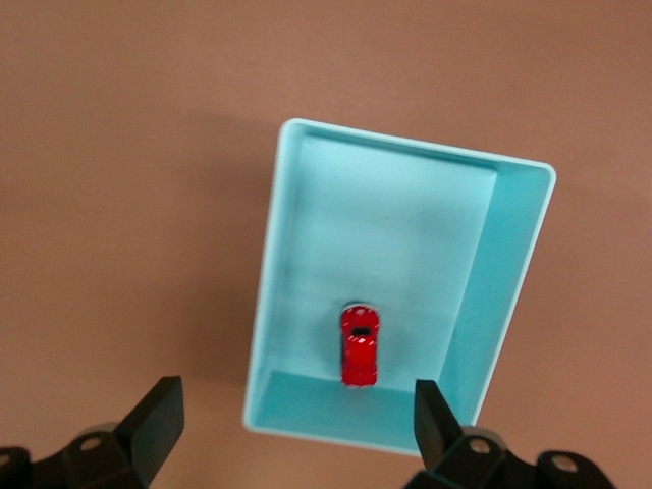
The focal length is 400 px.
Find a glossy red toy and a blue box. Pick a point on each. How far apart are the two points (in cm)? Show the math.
Glossy red toy: at (361, 321), depth ≈ 45.7 cm
Blue box: at (418, 229), depth ≈ 44.8 cm
Gap across the image ≈ 12.4 cm
Depth gap = 45.7 − 44.8 = 0.9 cm
Straight-line distance = √(gap across the image² + depth gap²) = √(12.4² + 0.9²) = 12.4 cm
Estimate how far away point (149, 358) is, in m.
0.495
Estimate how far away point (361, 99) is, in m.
0.415
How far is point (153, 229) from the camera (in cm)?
45.4
